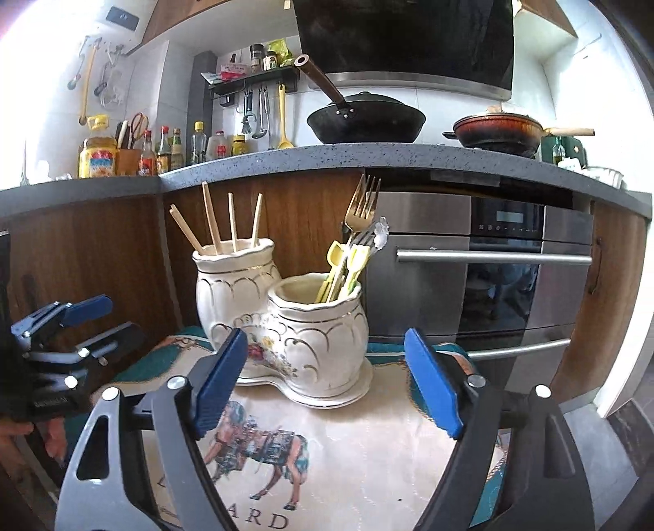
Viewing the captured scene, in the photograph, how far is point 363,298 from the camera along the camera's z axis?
0.482 m

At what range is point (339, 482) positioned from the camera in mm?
136

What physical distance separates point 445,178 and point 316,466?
0.560 m

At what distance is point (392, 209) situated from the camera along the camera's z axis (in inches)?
16.79

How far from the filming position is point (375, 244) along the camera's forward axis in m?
0.227

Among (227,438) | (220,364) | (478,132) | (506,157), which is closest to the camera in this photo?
(220,364)

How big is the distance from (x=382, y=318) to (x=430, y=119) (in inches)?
33.45

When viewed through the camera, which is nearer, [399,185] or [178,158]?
[399,185]

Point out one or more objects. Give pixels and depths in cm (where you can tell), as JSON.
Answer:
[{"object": "shorter pot", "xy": [323, 326], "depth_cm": 18.7}, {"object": "steel oven", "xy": [491, 265]}]

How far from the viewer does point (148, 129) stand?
70.8 cm

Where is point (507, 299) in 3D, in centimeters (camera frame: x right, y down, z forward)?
(39.1, 6.7, 42.7)

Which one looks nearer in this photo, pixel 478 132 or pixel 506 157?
pixel 506 157

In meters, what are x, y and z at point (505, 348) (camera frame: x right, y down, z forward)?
(0.393, 0.174, 0.419)

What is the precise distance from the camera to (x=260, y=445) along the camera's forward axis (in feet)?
0.571

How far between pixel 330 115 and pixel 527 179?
19.35 inches

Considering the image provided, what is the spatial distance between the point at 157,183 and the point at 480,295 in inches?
28.98

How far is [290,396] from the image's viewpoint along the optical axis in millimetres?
211

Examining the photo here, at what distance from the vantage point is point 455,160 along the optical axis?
0.356 m
